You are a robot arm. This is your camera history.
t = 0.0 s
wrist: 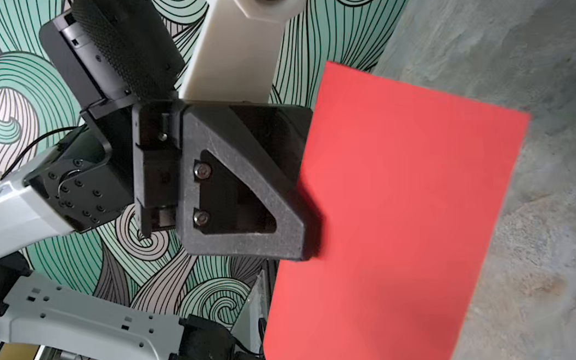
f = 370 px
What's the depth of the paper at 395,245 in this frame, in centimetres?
10 centimeters
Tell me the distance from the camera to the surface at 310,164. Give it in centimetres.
13 centimeters
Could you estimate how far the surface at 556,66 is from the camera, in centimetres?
28 centimeters
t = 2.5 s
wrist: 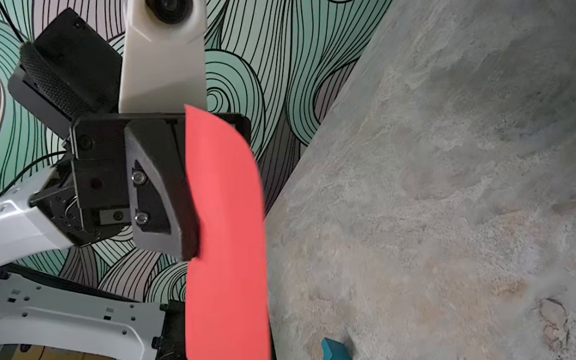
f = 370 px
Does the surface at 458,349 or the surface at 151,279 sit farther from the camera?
the surface at 151,279
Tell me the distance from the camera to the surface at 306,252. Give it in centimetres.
53 centimeters
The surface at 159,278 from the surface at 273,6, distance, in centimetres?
59 centimeters
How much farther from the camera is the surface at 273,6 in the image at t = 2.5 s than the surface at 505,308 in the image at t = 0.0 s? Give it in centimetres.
39 centimeters
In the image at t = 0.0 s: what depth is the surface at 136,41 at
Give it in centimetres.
24 centimeters
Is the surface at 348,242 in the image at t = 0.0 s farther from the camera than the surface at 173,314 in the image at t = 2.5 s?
no
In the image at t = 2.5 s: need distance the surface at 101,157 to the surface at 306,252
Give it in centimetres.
37 centimeters
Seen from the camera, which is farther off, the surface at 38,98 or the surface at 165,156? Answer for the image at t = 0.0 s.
the surface at 38,98
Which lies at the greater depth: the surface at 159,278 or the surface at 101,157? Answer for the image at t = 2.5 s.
the surface at 159,278
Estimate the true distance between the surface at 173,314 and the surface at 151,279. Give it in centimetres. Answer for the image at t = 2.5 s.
38 centimeters
